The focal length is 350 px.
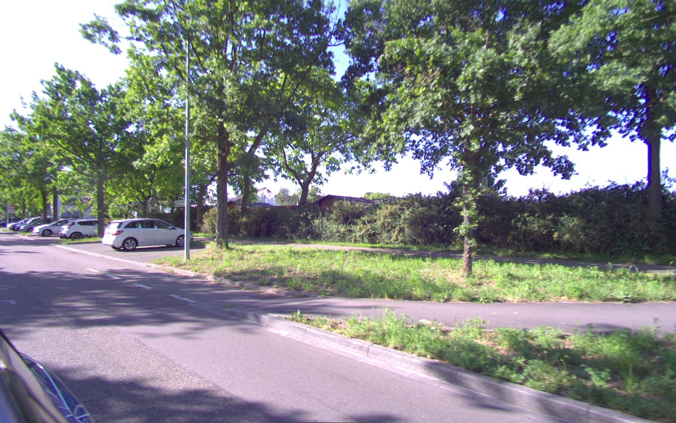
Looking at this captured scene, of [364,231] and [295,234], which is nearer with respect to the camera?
[364,231]

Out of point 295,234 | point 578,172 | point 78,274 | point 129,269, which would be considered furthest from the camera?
point 295,234

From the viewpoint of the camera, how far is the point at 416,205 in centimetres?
1716

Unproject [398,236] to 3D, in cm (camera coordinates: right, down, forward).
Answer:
(315, 124, 1699)

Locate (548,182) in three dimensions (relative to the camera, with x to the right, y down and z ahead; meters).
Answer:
(9.06, -1.15, 14.76)

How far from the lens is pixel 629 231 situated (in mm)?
11458

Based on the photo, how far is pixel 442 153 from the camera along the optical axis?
17.3 m

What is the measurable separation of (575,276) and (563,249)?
6153 mm

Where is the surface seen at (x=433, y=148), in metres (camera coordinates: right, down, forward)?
(5.27, -3.14, 18.29)

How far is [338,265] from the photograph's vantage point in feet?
32.2

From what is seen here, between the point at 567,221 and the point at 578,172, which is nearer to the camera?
the point at 567,221

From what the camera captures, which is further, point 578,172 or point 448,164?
point 578,172

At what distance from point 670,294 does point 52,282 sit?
12580mm

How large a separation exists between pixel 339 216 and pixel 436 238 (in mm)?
5833

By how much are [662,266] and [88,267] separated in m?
17.3

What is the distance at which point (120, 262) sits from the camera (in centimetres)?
1355

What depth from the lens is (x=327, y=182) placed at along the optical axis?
2758cm

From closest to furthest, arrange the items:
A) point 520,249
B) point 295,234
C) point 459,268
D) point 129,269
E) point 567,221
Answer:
point 459,268 < point 129,269 < point 567,221 < point 520,249 < point 295,234

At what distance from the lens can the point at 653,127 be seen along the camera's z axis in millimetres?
11220

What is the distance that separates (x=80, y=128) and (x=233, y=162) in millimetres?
13587

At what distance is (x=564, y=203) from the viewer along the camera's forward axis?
1346 centimetres

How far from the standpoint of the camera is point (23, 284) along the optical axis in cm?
800

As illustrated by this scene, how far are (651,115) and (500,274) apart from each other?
361 inches
